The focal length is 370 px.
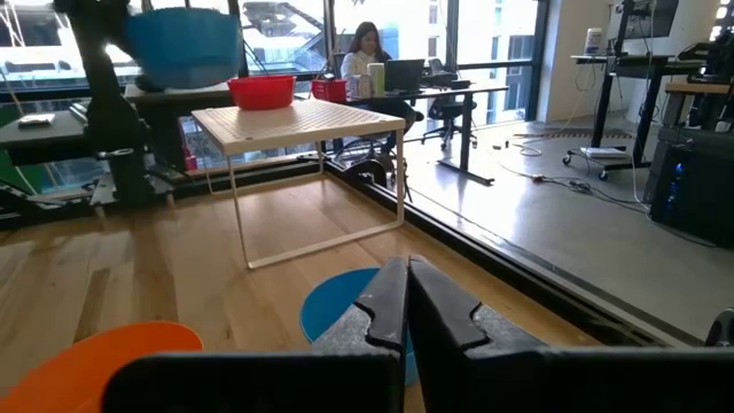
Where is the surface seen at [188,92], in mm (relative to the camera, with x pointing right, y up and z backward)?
(-531, 337, -1076)

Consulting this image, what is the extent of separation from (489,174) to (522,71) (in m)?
2.135

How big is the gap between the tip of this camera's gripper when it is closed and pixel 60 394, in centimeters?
29.3

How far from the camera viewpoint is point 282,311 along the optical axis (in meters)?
0.377

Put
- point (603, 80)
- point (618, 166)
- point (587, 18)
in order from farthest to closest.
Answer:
point (587, 18) → point (603, 80) → point (618, 166)

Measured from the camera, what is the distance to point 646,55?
2653mm

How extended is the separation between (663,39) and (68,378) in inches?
142.70

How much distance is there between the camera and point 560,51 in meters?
4.366

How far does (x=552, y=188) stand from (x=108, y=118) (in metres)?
2.808

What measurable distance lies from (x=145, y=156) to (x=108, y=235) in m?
0.170

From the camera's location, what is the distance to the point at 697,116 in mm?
2415

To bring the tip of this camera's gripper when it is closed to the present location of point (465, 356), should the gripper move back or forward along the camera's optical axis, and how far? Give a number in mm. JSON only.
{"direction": "back", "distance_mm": 50}

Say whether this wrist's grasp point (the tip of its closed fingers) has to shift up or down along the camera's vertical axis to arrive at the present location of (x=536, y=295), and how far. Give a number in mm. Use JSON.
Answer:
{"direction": "down", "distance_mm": 67}

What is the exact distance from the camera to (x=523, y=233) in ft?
7.133

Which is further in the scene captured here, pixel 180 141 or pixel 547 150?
pixel 547 150

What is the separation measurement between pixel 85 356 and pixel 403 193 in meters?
0.385

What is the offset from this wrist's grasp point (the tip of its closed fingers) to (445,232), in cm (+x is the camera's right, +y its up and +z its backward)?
(8.1, -1.0, -37.9)

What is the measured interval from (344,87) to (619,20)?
2.053 meters

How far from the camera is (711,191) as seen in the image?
2.055m

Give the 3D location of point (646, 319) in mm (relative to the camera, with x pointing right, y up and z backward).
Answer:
(1078, -434, -1485)

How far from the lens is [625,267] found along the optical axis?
5.955ft

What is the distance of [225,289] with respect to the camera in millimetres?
415

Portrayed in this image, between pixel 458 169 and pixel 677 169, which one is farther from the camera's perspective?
pixel 458 169

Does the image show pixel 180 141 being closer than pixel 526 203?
Yes

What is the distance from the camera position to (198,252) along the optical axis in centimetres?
49.3

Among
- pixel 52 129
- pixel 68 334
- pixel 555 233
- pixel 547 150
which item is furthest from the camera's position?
pixel 547 150

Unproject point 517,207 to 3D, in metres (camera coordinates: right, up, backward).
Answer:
(0.962, 0.019, -2.527)
